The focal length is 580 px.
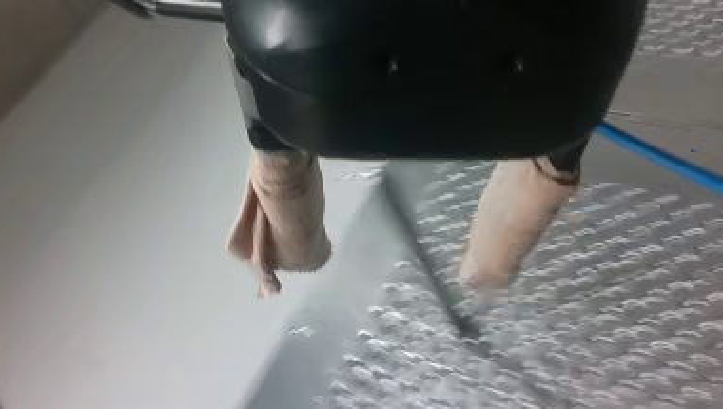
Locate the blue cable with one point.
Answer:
(683, 166)

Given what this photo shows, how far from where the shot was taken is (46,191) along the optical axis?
2.012 ft

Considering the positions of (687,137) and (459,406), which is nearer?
(459,406)

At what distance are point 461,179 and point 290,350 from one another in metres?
0.178

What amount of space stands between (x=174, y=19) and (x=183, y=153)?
0.260 m

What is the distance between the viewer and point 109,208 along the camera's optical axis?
1.843 feet

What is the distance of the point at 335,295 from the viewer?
0.413 meters

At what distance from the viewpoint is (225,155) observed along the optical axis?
55.0 centimetres

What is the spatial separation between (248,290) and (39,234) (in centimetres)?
26.6

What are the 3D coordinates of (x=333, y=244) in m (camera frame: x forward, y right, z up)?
(0.442, -0.021, -0.031)

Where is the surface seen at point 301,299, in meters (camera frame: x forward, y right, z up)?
(0.421, -0.044, -0.070)

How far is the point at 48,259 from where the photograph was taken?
0.547 metres

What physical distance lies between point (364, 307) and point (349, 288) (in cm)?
2.1

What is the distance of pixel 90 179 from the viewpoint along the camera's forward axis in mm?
599

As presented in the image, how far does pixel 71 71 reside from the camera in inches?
29.70

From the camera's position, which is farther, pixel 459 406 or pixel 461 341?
pixel 461 341

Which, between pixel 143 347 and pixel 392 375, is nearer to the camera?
pixel 392 375

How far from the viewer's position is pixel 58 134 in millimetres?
673
